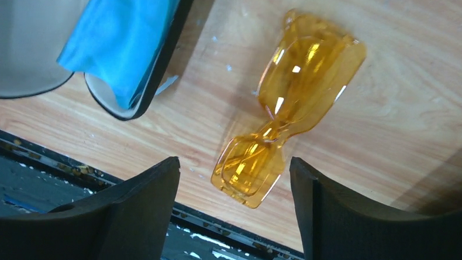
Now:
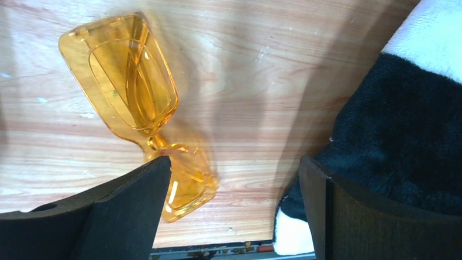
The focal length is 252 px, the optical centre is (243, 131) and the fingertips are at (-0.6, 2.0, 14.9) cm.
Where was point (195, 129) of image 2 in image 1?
[332, 138]
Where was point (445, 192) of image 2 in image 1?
out of view
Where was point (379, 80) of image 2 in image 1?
out of view
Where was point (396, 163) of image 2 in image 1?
out of view
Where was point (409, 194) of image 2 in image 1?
out of view
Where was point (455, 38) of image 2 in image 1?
out of view
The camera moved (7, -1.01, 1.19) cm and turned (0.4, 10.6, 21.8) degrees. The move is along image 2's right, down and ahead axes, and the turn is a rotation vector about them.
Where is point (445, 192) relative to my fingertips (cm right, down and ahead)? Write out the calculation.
Same point in image 1: out of view, so can't triangulate
Depth by eye ≈ 14.0 cm
Right of the camera ≈ 11.4 cm
Down from the camera ≈ 3.5 cm
From the fingertips = (right, down, depth) − fingertips = (11.4, 3.5, 14.0) − (-0.6, 2.0, 14.9) = (12.0, 1.5, -0.9) cm
Would closing now pinch that exact spot? no
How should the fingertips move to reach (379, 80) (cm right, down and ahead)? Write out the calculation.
Same point in image 1: out of view, so can't triangulate
Depth by eye ≈ 14.7 cm
Right of the camera = (x − centre x) × depth / focal length = (379 − 243) × 14.7 / 252 = 7.9 cm
Down from the camera = (y − centre y) × depth / focal length = (80 − 131) × 14.7 / 252 = -3.0 cm
From the fingertips = (right, down, depth) − fingertips = (7.9, -3.0, 14.7) − (-0.6, 2.0, 14.9) = (8.5, -5.0, -0.2) cm
Would closing now pinch that exact spot? no
